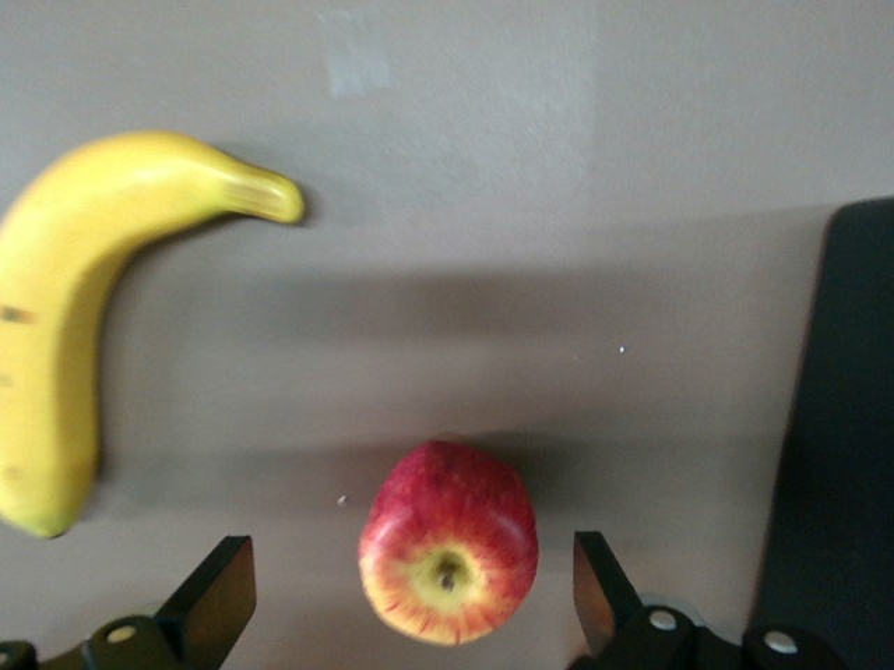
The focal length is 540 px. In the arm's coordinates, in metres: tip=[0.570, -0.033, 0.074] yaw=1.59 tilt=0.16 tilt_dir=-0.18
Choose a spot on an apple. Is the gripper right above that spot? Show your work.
Apple: at (450, 546)
Where the gripper would land: (425, 490)
Gap right in the image ≈ 0.009 m
Gap up in the image ≈ -0.016 m
Image right, in the arm's axes = (cos(yaw), sin(yaw)) = (cos(1.59), sin(1.59)) = (-0.019, 1.000)
Image up, in the arm's axes = (-sin(yaw), cos(yaw)) = (-1.000, -0.019)
Move = gap right × image right + gap up × image up = 0.009 × (-0.019, 1.000) + (-0.016) × (-1.000, -0.019) = (0.016, 0.009) m
New position = tip + move = (0.570, -0.033) + (0.016, 0.009) = (0.586, -0.024) m
Length of the move = √(0.016² + 0.009²) = 0.018 m
Lined up (within 0.02 m)? 0.018 < 0.02, so yes
